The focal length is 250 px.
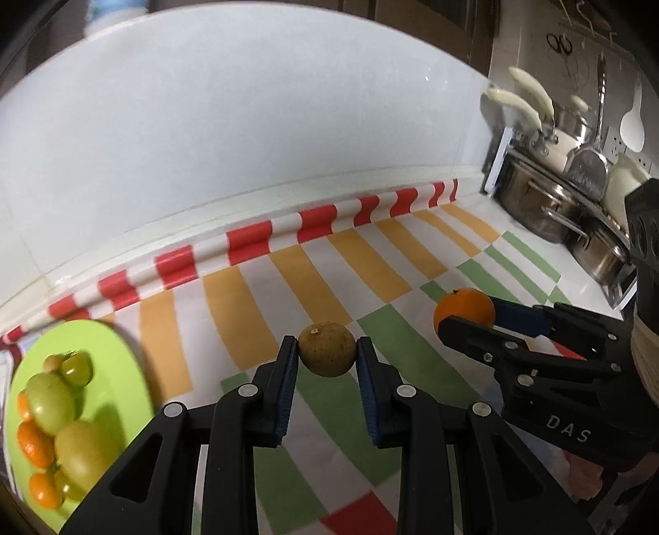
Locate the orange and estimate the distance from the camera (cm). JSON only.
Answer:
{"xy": [463, 310], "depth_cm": 13.8}

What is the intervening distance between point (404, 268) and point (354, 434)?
6.79 inches

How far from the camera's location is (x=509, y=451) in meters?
0.045

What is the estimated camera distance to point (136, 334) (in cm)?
17.2

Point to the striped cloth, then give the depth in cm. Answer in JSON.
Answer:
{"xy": [312, 271], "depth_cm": 24.3}

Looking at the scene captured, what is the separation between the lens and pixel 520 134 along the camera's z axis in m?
0.359

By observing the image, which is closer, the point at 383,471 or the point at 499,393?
the point at 383,471

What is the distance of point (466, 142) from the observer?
13.74 inches

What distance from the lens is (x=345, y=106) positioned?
21.2 cm

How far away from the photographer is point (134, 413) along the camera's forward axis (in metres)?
0.114

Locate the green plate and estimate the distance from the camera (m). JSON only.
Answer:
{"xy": [123, 370], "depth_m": 0.132}

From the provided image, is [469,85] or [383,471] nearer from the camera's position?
[383,471]

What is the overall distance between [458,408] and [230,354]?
0.515 ft

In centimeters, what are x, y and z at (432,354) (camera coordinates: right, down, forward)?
(8.6, 6.1, 18.6)

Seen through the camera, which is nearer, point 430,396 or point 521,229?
point 430,396

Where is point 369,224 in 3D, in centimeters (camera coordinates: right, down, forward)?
(5.4, -6.9, 30.8)

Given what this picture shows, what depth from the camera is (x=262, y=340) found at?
186 millimetres

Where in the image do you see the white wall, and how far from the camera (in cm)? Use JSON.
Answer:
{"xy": [246, 123], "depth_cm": 17.8}

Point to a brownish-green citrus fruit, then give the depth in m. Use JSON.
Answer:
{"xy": [327, 349], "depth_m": 0.110}

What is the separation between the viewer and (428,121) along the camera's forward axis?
0.911ft

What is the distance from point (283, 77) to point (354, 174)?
0.471 ft

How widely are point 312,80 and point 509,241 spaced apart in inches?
13.28
